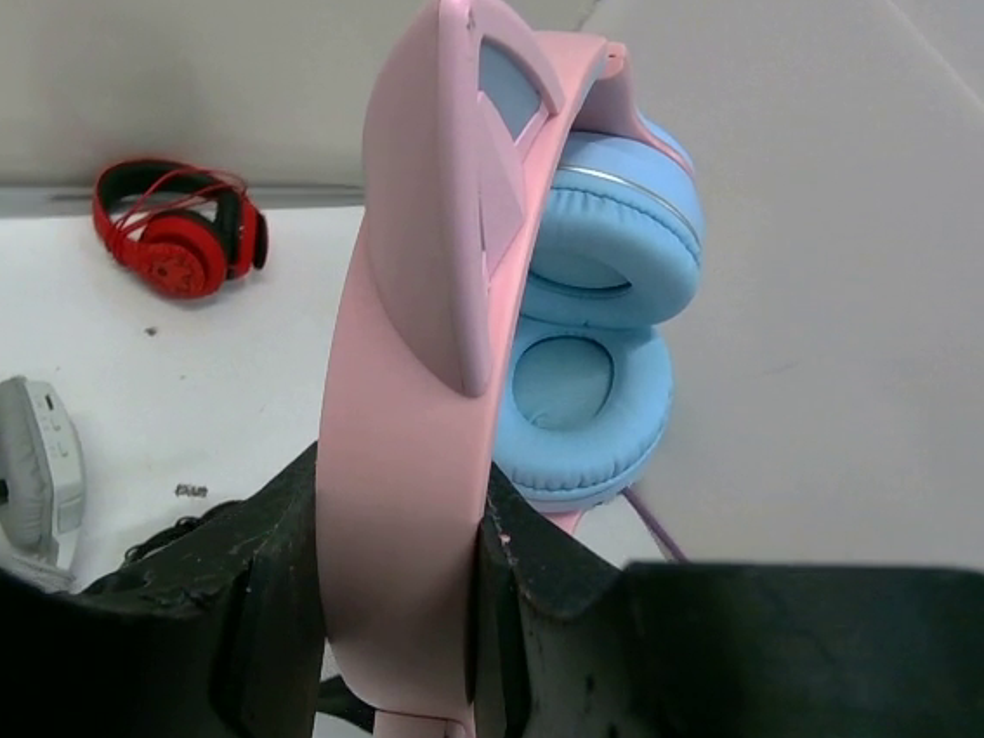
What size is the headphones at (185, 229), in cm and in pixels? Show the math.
Physical size ≈ 16.2 cm
Endpoints: (96, 229), (266, 229)
Size in the image = 266 - 96 = 170 px
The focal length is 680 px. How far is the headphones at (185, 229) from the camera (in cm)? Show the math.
Depth = focal length * physical size / size in the image = 680 * 16.2 / 170 = 64.8 cm
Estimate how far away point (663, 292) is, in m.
0.21
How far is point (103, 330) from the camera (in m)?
0.64
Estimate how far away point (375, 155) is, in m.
0.10
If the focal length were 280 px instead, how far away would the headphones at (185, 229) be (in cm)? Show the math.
Depth = focal length * physical size / size in the image = 280 * 16.2 / 170 = 26.7 cm
